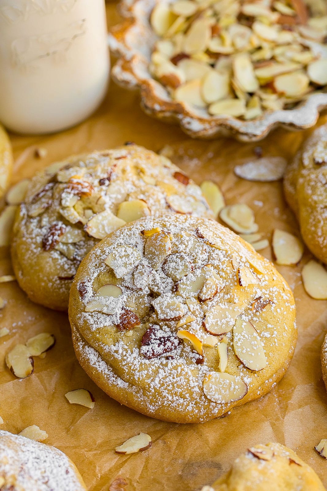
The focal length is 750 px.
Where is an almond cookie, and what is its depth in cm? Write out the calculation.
Pixel: (180, 318)
Edge pixels: (72, 286), (292, 351)
Apparent size = √((292 − 72)² + (351 − 286)²) = 229 px
Physical size ≈ 7.7 cm
Distance from the camera = focal length × physical size ÷ apparent size = 750 × 7.7 ÷ 229 = 25.2 cm
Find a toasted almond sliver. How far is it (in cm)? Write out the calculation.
Pixel: (262, 169)
Edge pixels: (235, 173), (286, 166)
Apparent size = √((286 − 235)² + (173 − 166)²) = 51 px
Physical size ≈ 2.3 cm
Distance from the camera = focal length × physical size ÷ apparent size = 750 × 2.3 ÷ 51 = 33.8 cm
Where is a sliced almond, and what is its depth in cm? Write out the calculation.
Pixel: (248, 346)
Edge pixels: (237, 318), (258, 370)
Apparent size = √((258 − 237)² + (370 − 318)²) = 56 px
Physical size ≈ 1.9 cm
Distance from the camera = focal length × physical size ÷ apparent size = 750 × 1.9 ÷ 56 = 25.4 cm
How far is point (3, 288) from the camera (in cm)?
29.8
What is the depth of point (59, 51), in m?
0.304
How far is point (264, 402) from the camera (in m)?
0.266
